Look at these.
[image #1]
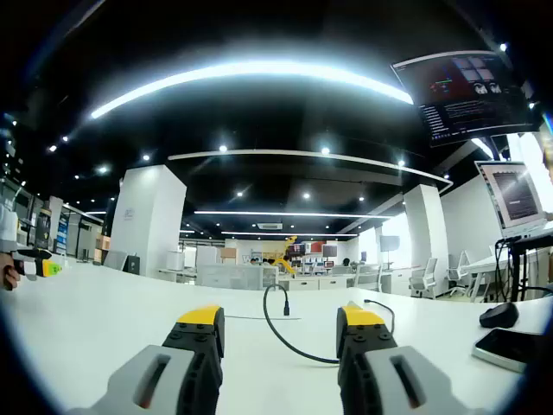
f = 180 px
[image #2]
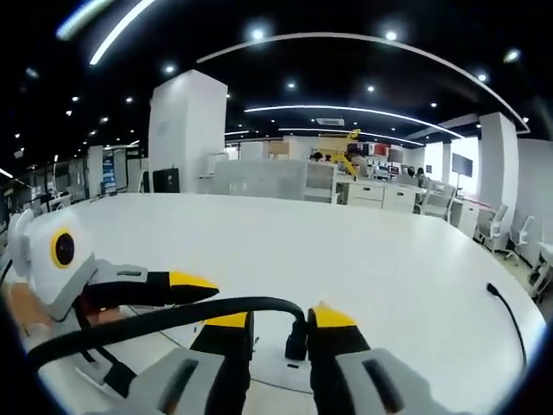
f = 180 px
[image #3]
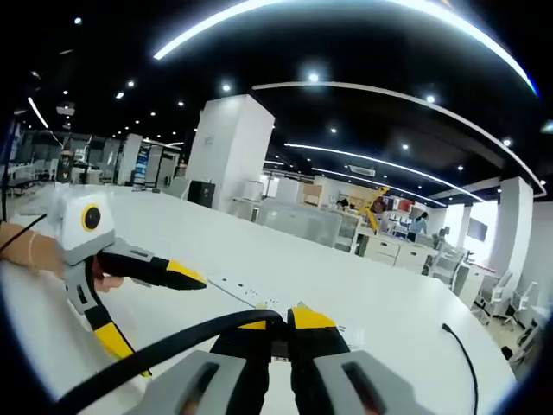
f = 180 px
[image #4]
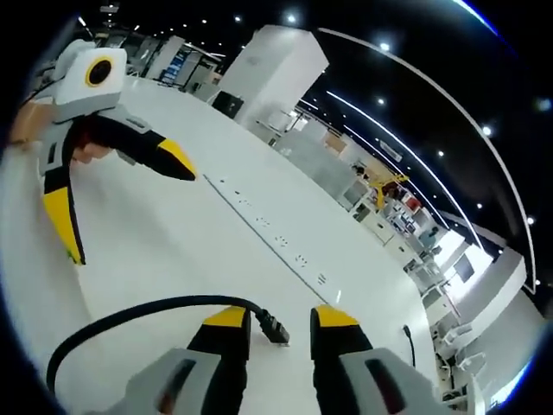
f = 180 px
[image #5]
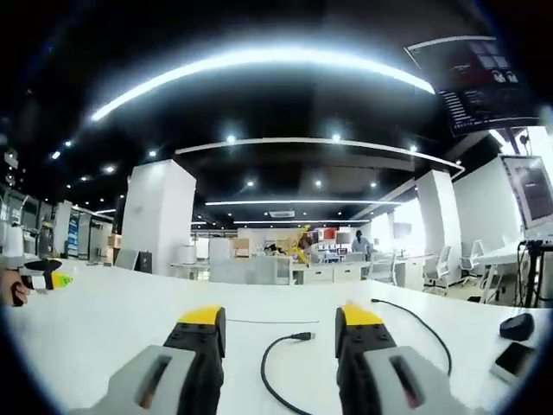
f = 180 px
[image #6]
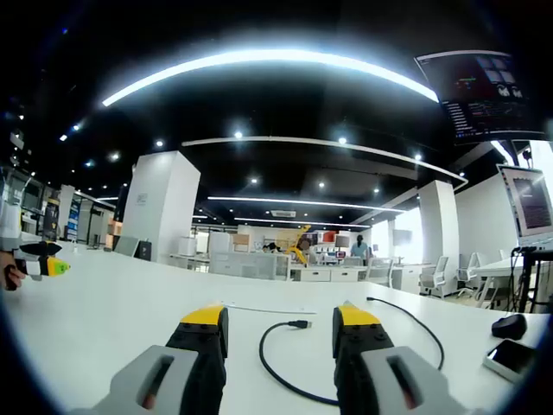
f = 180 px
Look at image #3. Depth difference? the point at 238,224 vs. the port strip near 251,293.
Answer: 1.9 feet
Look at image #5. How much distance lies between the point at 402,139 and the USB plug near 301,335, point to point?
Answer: 11.9 feet
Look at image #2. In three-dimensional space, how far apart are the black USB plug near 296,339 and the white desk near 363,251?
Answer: 0.8 feet
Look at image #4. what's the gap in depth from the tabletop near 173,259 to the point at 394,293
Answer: 0.9 feet
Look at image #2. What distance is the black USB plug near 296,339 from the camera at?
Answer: 0.4 feet
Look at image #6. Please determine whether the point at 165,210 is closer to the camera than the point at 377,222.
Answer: Yes
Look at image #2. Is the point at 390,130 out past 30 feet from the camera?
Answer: No
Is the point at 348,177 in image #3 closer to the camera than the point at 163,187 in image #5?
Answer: No
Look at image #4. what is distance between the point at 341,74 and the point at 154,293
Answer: 15.9 feet
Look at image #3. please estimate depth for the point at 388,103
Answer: 7.1 feet
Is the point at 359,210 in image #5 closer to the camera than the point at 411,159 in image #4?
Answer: No
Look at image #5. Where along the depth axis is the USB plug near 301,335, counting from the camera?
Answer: 1.0 feet
